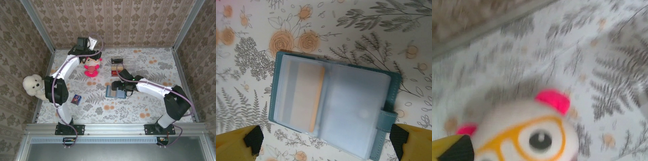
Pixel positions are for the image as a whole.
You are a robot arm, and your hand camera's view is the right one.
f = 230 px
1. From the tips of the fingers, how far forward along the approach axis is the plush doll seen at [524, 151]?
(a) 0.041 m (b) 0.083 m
b
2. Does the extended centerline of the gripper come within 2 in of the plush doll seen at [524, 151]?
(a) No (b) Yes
a
